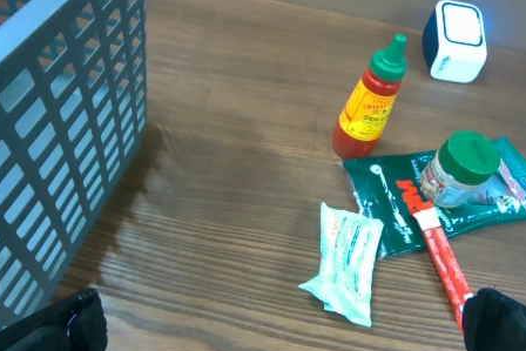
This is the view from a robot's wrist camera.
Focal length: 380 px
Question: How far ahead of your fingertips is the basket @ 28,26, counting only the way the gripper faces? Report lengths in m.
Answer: 0.130

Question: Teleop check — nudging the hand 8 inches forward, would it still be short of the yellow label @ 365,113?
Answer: yes

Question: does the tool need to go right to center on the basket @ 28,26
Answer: no

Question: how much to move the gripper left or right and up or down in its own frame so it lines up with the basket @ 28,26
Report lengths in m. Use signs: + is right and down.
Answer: (-0.130, -0.055)

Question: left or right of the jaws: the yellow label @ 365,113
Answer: right

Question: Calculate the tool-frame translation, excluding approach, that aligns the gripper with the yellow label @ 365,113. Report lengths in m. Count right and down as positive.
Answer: (0.091, 0.066)

